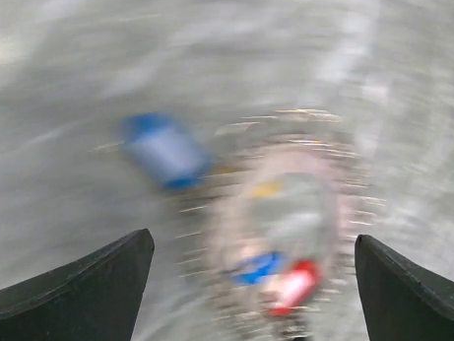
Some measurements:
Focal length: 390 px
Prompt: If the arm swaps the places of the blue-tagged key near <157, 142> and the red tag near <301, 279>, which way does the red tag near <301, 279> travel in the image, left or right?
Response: left

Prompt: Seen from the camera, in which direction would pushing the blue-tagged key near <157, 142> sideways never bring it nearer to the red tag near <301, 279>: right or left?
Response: left

